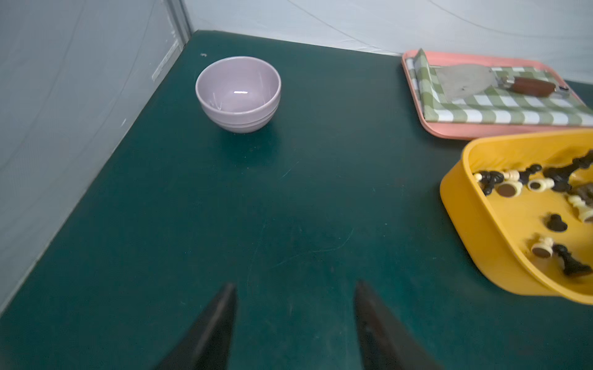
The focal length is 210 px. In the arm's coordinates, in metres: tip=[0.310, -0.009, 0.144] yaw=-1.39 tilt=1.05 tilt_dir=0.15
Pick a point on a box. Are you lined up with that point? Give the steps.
Box: pixel (474, 230)
Spot straight below the gripper: (288, 312)
Gap right in the image: about 0.197 m
Gap up in the image: about 0.068 m
Image right, in the arm's axes = (cos(yaw), sin(yaw)) = (cos(-1.39), sin(-1.39)) = (0.180, -0.984)
Image up, in the arm's axes = (-sin(yaw), cos(yaw)) = (0.984, 0.180)
Move = gap right * image right + gap up * image up = 0.197 * (0.180, -0.984) + 0.068 * (0.984, 0.180) = (0.102, -0.182) m
Target = tip + move = (0.310, -0.009) + (0.102, -0.182) = (0.412, -0.191) m
Length of the move = sqrt(0.102^2 + (-0.182)^2) = 0.209 m
Lined up (within 0.02 m)? 0.209 >= 0.02, so no
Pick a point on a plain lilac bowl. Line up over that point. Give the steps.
Plain lilac bowl: pixel (238, 93)
Spot straight below the gripper: (288, 312)
Gap right in the image: about -0.084 m
Gap up in the image: about 0.289 m
Image right, in the arm's axes = (cos(yaw), sin(yaw)) = (cos(-1.39), sin(-1.39)) = (0.180, -0.984)
Image up, in the arm's axes = (-sin(yaw), cos(yaw)) = (0.984, 0.180)
Move = gap right * image right + gap up * image up = -0.084 * (0.180, -0.984) + 0.289 * (0.984, 0.180) = (0.269, 0.135) m
Target = tip + move = (0.310, -0.009) + (0.269, 0.135) = (0.579, 0.126) m
Length of the move = sqrt(0.269^2 + 0.135^2) = 0.301 m
Already lined up (within 0.02 m)? 0.301 >= 0.02, so no
